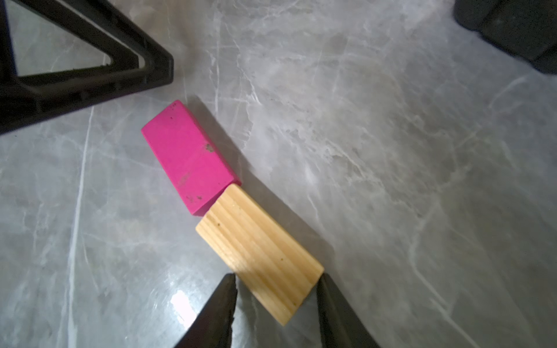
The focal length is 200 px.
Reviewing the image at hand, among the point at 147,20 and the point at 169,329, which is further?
the point at 147,20

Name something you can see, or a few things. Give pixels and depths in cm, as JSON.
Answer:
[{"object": "marbled table", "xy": [391, 180], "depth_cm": 10.6}]

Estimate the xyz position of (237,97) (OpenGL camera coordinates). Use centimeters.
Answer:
(-2.6, 4.7, -12.9)

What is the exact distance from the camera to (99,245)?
118 mm

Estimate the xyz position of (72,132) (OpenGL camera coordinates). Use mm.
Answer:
(-146, 28, -139)

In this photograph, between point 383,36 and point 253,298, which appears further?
point 383,36

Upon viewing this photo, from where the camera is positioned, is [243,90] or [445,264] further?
[243,90]

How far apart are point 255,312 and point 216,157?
0.077m

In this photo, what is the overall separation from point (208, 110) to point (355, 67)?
0.320 feet

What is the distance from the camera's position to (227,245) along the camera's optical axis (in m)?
0.094

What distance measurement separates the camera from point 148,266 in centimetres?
11.2

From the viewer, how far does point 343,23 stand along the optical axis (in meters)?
0.131

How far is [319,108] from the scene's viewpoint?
0.120 meters

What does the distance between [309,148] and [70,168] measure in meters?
0.160

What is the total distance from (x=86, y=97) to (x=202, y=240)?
0.081 metres

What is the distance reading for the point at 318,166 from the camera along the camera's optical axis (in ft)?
0.369

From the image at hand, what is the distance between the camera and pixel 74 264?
0.117 metres

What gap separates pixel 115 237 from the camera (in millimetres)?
118
